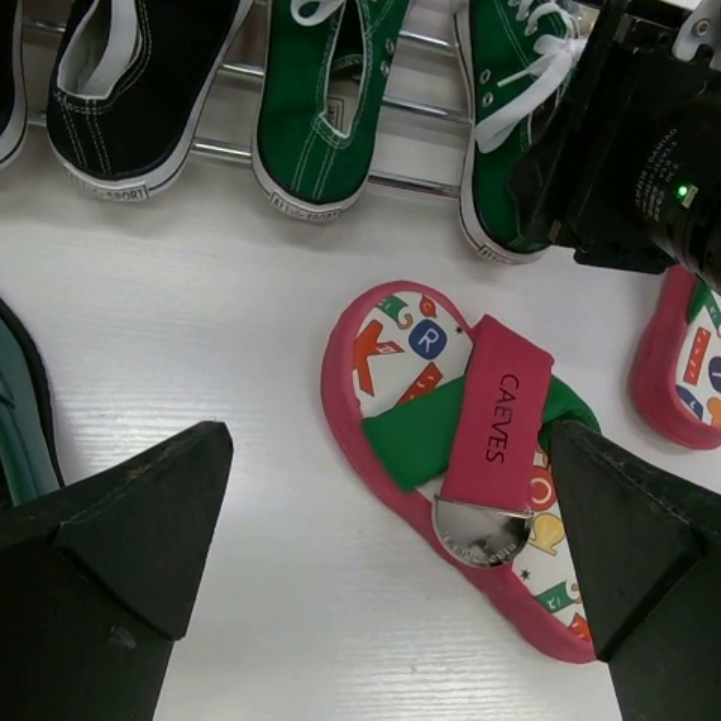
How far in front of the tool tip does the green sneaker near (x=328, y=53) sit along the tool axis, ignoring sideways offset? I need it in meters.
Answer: 0.245 meters.
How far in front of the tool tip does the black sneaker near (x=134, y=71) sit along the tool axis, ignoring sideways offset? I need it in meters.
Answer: 0.184 meters.
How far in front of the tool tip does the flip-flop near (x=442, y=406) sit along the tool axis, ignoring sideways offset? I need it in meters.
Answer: 0.101 meters.
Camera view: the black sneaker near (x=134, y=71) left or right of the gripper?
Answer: Left.
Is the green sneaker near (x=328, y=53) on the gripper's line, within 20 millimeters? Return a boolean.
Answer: False
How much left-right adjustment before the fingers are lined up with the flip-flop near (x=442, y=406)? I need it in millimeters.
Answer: Right 23 millimeters.
